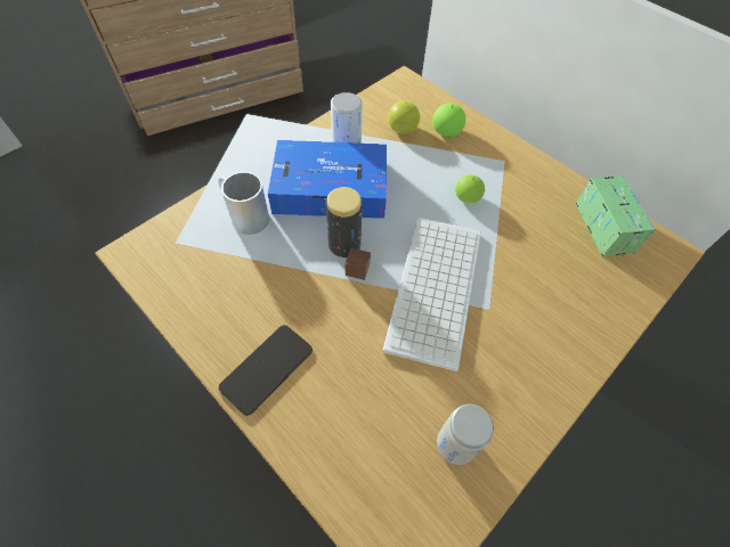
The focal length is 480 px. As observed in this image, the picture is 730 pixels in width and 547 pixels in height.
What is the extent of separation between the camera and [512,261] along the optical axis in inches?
36.55

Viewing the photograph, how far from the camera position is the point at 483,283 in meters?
0.900

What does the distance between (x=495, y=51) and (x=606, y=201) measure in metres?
0.481

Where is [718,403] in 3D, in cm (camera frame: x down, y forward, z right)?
(45.5, 165.7, 123.1)

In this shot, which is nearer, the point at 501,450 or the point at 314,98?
the point at 501,450

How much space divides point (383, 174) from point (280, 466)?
571 millimetres

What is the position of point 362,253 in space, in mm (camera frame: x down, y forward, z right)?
(-37, 881, -5)

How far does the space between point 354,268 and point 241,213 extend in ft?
0.776

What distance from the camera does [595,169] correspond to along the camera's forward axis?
1.137 meters

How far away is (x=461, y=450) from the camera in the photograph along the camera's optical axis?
64.8 centimetres

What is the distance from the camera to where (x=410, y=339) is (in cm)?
81.5

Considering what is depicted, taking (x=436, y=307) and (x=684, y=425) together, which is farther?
(x=684, y=425)

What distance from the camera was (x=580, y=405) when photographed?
2.557 ft

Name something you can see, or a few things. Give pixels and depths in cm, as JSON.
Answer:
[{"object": "jar", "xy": [343, 220], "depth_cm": 82.0}, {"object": "keyboard", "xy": [434, 295], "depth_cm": 86.6}, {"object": "can", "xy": [346, 117], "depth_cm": 97.8}, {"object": "mug", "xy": [246, 211], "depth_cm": 88.7}]

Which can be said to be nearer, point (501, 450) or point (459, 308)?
point (501, 450)

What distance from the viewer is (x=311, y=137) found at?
3.606ft

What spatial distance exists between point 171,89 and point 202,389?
4.525ft

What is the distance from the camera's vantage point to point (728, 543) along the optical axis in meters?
1.428
